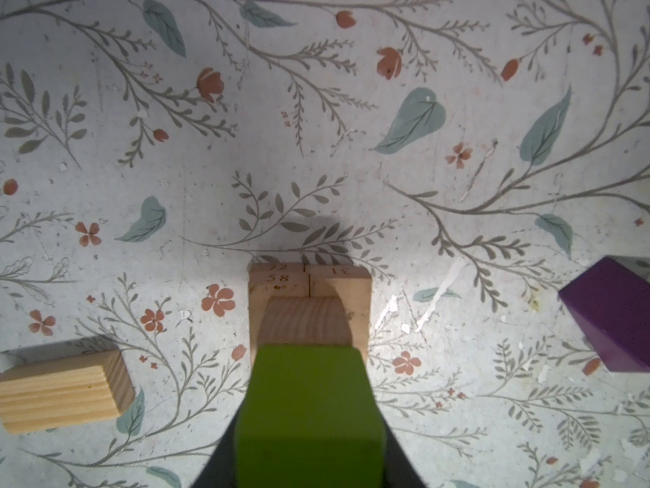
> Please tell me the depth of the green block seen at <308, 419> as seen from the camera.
2.3 inches
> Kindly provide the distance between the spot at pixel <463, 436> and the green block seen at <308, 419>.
6.0 inches
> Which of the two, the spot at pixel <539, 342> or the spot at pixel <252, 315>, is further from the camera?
The spot at pixel <539, 342>
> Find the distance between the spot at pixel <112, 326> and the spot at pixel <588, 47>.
10.0 inches
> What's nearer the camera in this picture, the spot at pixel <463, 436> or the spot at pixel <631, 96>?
The spot at pixel <631, 96>
